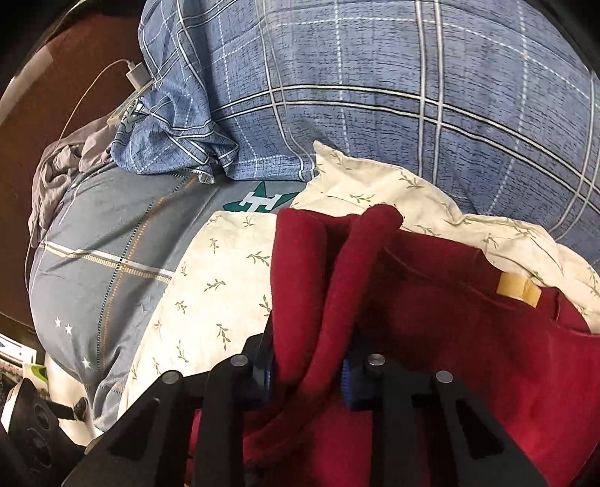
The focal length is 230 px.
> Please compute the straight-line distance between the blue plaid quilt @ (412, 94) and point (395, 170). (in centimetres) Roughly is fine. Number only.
7
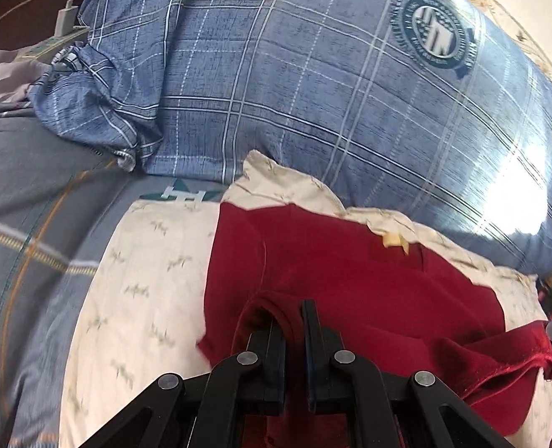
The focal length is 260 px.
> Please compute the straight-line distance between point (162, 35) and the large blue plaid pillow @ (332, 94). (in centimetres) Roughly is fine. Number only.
23
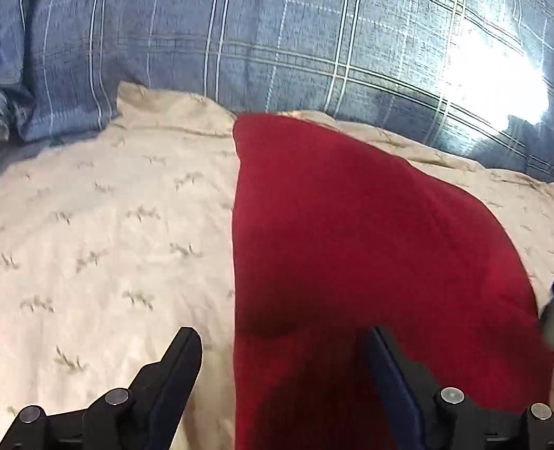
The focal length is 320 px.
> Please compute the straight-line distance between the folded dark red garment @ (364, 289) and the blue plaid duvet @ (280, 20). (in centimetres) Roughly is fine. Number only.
33
